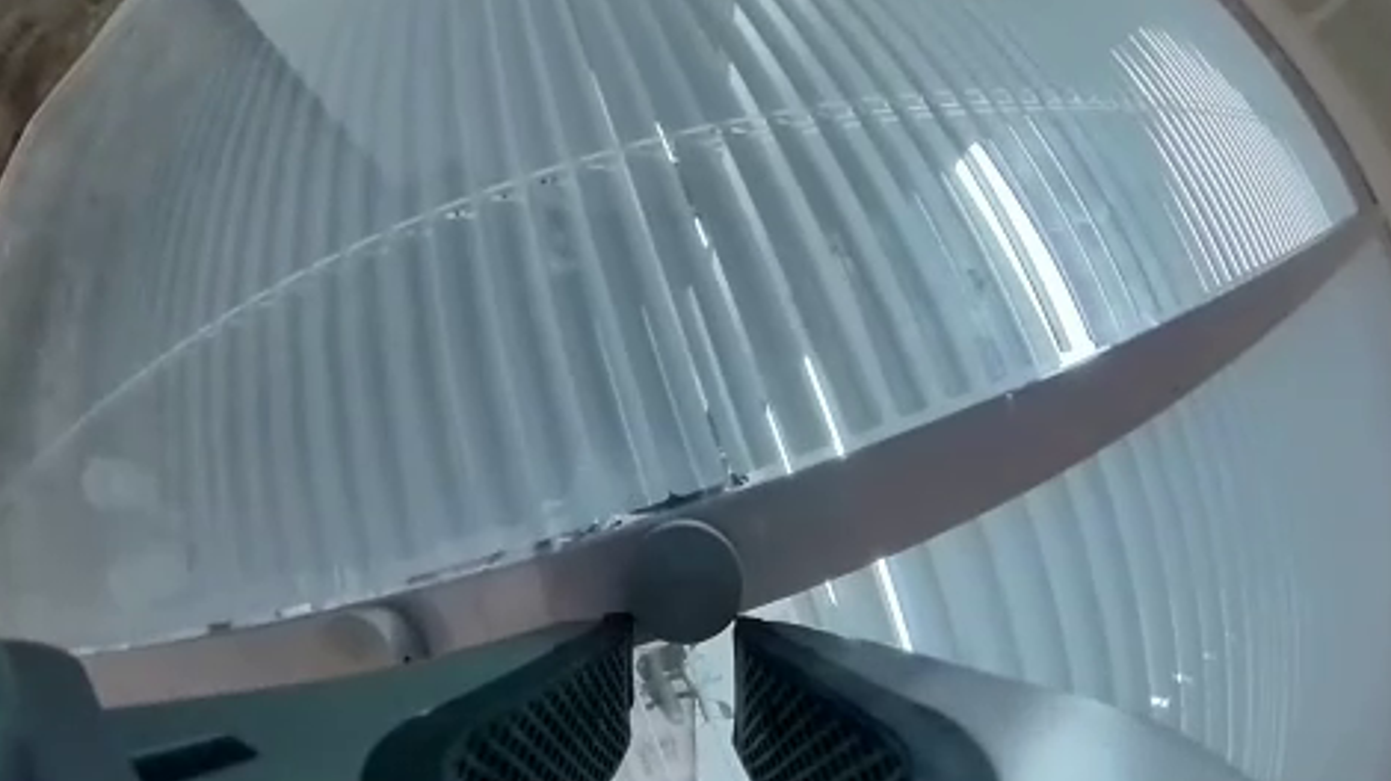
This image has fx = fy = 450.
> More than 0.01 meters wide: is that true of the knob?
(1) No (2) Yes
2
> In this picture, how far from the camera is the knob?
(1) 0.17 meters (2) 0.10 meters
2
